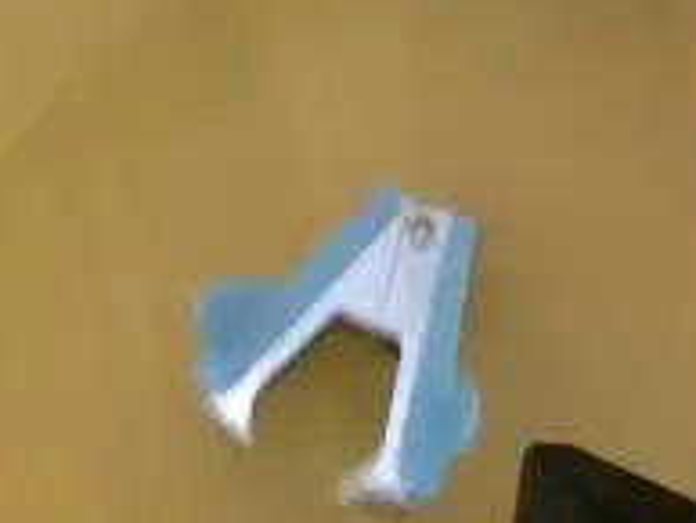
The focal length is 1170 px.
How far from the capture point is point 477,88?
0.224m

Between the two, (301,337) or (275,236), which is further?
(275,236)

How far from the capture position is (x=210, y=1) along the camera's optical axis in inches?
9.14

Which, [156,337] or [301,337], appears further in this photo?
[156,337]

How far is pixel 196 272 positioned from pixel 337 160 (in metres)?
0.034

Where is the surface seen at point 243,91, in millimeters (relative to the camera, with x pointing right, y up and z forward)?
(-21, 33, 229)

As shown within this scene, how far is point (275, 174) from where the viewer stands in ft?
0.742

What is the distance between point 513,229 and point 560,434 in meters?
0.037

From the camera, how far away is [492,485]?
0.214 m

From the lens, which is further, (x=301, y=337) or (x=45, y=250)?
(x=45, y=250)

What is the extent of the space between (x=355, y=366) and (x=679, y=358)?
5.5 centimetres

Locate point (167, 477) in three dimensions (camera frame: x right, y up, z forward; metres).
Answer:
(-0.034, -0.041, 0.220)

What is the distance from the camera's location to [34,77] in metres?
0.234

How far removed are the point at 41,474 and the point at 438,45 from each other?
111 millimetres

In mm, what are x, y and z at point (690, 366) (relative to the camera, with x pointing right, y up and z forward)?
(57, -18, 214)

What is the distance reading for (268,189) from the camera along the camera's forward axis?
8.89 inches

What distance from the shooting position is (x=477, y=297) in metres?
0.219

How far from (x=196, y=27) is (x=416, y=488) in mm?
99

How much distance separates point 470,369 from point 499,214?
0.028 metres

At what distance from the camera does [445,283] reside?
204mm

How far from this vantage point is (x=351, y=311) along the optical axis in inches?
7.96
